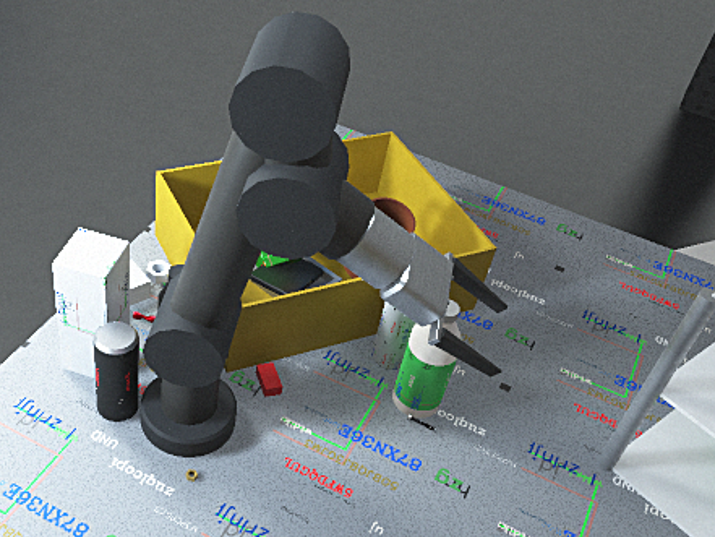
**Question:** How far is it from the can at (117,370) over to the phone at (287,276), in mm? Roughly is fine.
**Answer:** 316mm

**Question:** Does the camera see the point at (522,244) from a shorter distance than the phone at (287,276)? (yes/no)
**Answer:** No

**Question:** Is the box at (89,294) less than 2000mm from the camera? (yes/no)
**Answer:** Yes

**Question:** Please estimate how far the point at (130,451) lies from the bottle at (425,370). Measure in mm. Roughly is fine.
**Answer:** 378mm

